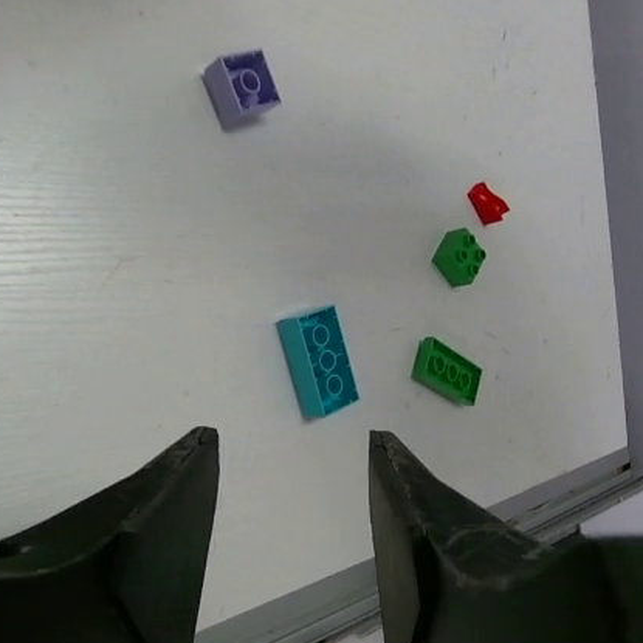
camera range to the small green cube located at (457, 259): 46.1 centimetres
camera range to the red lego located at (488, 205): 50.1 centimetres
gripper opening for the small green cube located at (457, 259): 3.6 centimetres
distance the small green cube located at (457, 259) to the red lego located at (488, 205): 7.5 centimetres
